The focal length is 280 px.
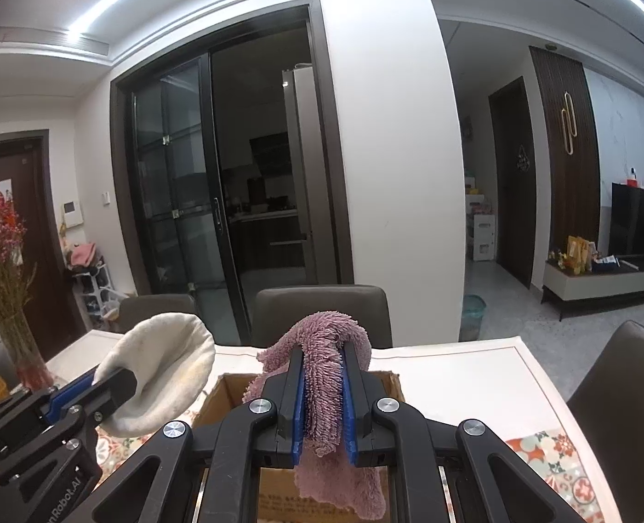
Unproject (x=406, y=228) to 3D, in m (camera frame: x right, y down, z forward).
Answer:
(0.415, -0.164, 1.346)

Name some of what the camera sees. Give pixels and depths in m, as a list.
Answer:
- mauve fluffy cloth [327, 341]: 0.109 m
- cardboard box [225, 389]: 0.340 m

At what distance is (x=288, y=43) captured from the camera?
5.543ft

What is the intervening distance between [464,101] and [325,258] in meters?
3.282

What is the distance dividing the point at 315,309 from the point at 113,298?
1809 millimetres

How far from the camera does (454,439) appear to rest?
6.2cm

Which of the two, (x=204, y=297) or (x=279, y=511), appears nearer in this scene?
(x=279, y=511)

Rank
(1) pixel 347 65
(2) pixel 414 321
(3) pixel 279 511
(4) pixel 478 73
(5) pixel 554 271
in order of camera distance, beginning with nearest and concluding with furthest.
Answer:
(3) pixel 279 511 < (1) pixel 347 65 < (2) pixel 414 321 < (5) pixel 554 271 < (4) pixel 478 73

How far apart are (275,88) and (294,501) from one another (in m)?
3.607

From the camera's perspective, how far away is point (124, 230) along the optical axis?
165.1 cm

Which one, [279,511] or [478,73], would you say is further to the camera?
[478,73]

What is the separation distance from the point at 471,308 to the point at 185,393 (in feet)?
6.132

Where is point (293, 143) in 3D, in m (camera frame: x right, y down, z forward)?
(-0.170, -0.700, 1.575)

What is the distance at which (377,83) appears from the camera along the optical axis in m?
1.162

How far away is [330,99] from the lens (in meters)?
1.227

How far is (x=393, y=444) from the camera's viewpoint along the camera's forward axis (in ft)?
0.209

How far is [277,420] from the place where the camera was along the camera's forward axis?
0.074 m

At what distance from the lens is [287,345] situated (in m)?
0.130
